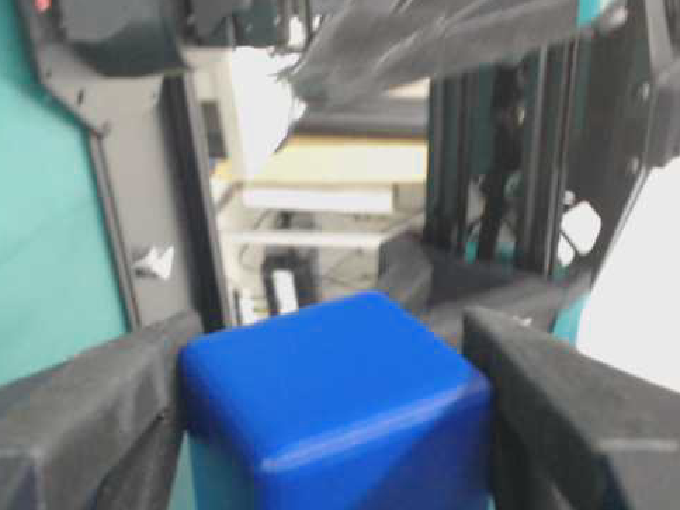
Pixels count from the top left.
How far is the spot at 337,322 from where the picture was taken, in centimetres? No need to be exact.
15 cm.
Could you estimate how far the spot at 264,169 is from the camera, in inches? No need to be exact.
77 in.
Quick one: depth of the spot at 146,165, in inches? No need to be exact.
28 in.
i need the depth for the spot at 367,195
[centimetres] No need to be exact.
198 cm.
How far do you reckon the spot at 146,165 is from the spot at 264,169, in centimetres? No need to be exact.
124 cm.
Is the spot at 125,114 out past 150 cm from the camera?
No.
